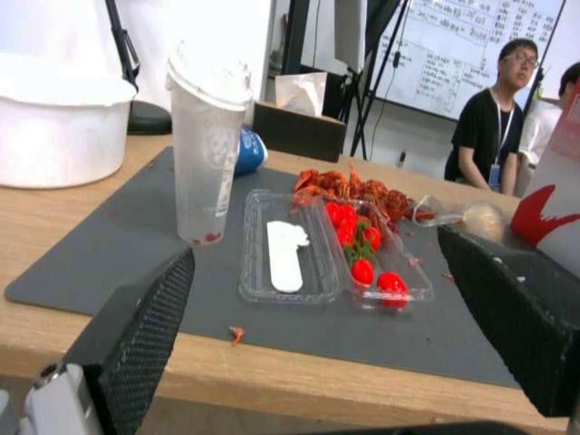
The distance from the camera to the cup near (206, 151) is 0.3 m.
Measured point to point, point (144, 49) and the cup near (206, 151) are 0.6 m apart.
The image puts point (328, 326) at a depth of 0.3 m.
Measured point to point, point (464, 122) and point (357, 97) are 0.7 m apart.
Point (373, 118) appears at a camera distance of 2.7 m.
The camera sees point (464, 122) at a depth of 1.9 m.
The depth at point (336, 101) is 2.5 m.
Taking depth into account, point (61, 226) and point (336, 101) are 2.4 m apart.
